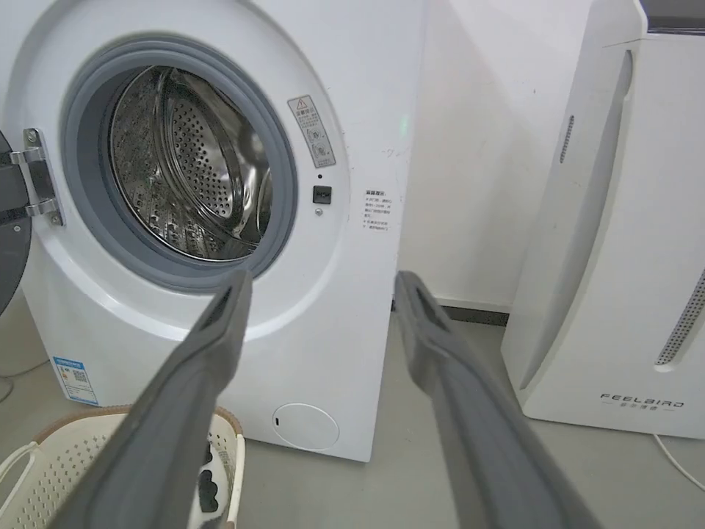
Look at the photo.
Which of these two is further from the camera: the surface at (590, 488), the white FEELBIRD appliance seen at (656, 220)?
The surface at (590, 488) is further away.
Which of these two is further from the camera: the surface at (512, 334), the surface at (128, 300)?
The surface at (512, 334) is further away.
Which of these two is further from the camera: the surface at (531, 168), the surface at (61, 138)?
The surface at (531, 168) is further away.
